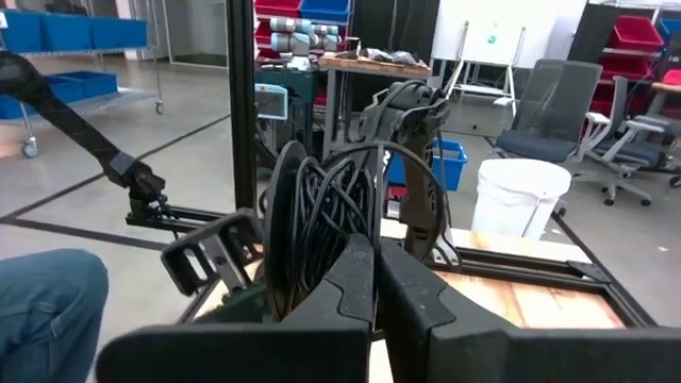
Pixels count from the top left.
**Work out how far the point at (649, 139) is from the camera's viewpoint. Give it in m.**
about 3.10 metres

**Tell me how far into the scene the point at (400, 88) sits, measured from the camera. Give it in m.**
about 0.43 metres

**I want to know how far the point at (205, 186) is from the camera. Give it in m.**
about 2.61 metres

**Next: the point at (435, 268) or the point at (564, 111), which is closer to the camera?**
the point at (435, 268)

